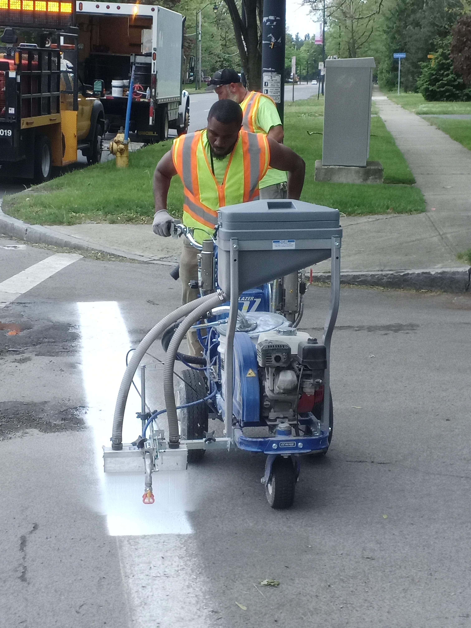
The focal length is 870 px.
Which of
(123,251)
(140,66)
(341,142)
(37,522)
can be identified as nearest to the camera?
(37,522)

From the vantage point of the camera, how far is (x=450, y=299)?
840cm

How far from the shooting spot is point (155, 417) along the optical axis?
4215 millimetres

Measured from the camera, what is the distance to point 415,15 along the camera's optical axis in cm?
7538

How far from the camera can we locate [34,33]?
16.5m

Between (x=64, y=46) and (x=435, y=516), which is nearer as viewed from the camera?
(x=435, y=516)

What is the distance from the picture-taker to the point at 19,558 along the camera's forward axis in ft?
11.7

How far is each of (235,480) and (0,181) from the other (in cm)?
1300

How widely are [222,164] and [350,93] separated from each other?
34.7ft

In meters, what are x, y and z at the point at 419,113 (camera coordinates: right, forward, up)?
(8.25, 38.91, 9.02)

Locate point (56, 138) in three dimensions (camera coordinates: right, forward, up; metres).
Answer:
(-3.26, 15.75, 3.19)

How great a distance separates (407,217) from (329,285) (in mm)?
3162

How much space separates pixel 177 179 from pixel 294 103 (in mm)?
35950

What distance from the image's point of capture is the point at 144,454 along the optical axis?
3.83 metres

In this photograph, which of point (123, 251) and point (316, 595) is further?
point (123, 251)

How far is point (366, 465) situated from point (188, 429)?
972 millimetres

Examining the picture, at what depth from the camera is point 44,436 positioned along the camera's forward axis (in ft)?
16.1

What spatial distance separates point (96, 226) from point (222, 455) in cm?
689

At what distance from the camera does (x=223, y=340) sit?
13.8 feet

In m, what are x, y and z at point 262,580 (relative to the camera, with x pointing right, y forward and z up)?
(0.11, 3.43, -1.06)

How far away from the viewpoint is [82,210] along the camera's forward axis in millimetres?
11797

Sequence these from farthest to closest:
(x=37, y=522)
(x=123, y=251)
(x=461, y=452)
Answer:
(x=123, y=251), (x=461, y=452), (x=37, y=522)
